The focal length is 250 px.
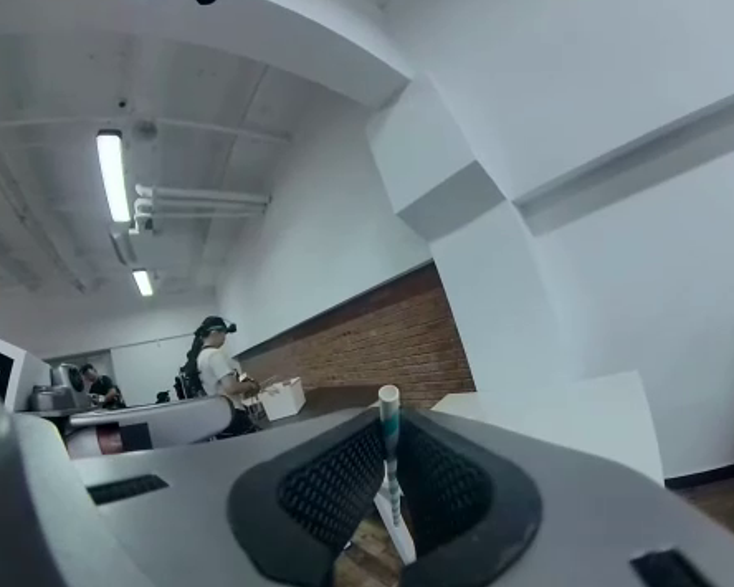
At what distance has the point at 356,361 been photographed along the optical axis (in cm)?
196.0

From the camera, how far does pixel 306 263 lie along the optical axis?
6.808ft

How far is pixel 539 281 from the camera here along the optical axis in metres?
0.762

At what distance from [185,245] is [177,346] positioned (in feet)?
7.643

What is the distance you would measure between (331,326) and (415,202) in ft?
4.834

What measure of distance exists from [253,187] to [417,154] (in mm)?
2537

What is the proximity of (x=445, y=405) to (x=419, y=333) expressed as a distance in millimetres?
531

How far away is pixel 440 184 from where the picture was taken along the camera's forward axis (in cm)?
85.1

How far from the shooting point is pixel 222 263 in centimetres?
453.3

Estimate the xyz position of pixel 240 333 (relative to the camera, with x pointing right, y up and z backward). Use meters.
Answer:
(-2.191, -0.695, -4.124)

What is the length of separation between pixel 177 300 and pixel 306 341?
4.193 m

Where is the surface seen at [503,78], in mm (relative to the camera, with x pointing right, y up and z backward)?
(544, 888, -728)

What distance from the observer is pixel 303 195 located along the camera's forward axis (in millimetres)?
2022

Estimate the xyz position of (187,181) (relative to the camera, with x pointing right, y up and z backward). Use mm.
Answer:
(-2082, 1248, -2407)

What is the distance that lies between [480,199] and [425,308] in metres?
0.715

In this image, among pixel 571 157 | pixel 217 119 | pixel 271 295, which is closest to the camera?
pixel 571 157

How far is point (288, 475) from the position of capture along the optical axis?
6.0cm

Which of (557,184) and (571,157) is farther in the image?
(557,184)

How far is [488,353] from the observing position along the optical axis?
37.29 inches

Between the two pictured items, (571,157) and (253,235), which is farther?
(253,235)

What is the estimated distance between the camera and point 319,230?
73.72 inches

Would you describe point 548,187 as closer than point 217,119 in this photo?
Yes

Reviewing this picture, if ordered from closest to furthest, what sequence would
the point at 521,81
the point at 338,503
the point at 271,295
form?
the point at 338,503, the point at 521,81, the point at 271,295
